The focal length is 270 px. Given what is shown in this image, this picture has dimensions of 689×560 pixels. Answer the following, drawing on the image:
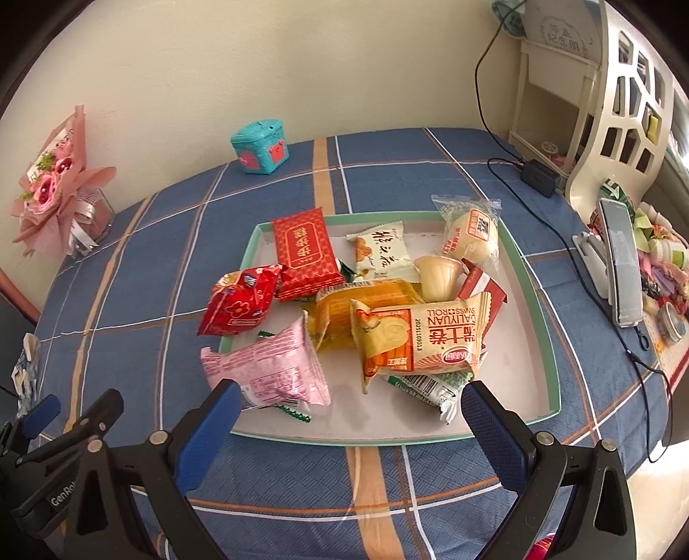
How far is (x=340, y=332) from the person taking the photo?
20.0cm

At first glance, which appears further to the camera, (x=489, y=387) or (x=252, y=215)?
(x=252, y=215)

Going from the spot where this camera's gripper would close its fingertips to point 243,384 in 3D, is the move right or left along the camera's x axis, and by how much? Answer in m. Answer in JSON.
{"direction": "left", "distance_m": 0.071}

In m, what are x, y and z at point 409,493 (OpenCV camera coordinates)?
(0.046, 0.146, 0.162)

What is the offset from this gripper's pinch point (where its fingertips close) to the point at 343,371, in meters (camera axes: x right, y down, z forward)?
(-0.006, 0.021, 0.092)

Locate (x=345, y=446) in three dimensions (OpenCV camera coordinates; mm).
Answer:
(-3, 113, 188)

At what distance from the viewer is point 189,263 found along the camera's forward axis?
0.317m

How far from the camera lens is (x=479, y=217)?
0.227 meters

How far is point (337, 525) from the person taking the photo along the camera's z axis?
148mm

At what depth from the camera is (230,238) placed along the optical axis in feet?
1.077

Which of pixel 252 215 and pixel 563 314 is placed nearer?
pixel 563 314

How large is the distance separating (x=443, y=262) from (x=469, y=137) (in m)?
0.428

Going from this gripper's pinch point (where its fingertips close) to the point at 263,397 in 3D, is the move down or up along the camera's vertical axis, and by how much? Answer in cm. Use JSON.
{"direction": "down", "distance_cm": 2.5}

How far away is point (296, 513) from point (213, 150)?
2.162 ft

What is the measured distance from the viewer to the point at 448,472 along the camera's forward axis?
0.545 feet

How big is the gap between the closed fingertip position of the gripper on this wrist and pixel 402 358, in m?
0.046

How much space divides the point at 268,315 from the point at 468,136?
53.9 cm

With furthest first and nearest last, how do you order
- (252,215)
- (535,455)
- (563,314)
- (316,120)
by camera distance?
1. (316,120)
2. (252,215)
3. (563,314)
4. (535,455)

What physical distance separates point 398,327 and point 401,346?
0.043ft

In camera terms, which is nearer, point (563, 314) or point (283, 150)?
point (563, 314)

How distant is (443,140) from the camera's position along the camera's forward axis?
43.3cm

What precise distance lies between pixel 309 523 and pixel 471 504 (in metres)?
0.127

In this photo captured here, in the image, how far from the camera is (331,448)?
0.188 metres

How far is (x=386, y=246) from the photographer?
26.5cm

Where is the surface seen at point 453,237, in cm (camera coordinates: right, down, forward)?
(9.9, -6.3, 23.3)

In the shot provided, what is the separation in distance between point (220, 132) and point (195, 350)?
0.486 metres

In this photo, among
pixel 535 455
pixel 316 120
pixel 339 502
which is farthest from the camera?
pixel 316 120
